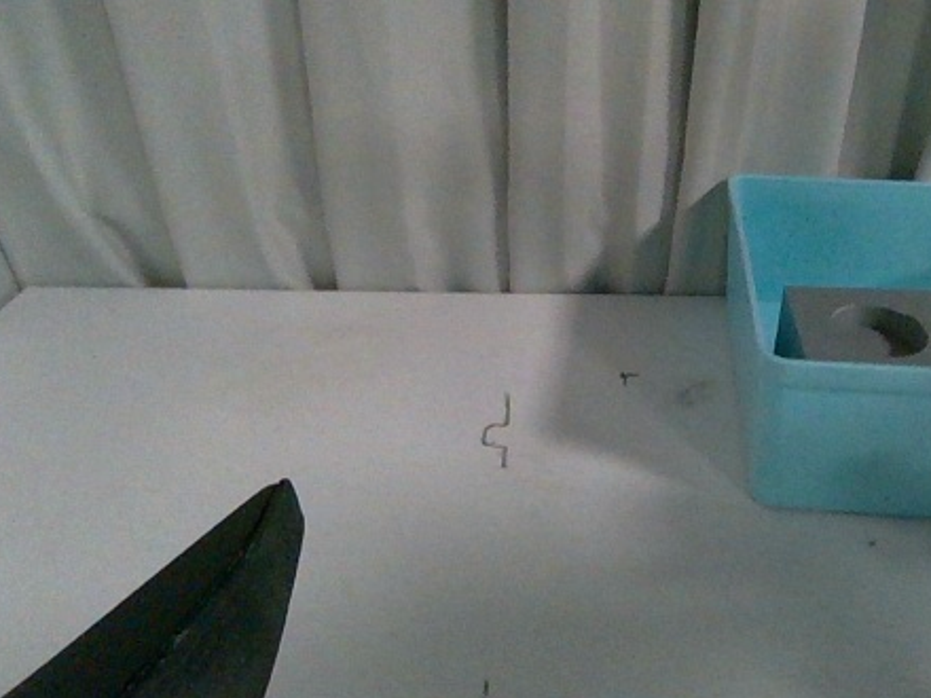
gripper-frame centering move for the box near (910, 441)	right by 172mm, then down by 194mm
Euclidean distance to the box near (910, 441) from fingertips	363mm
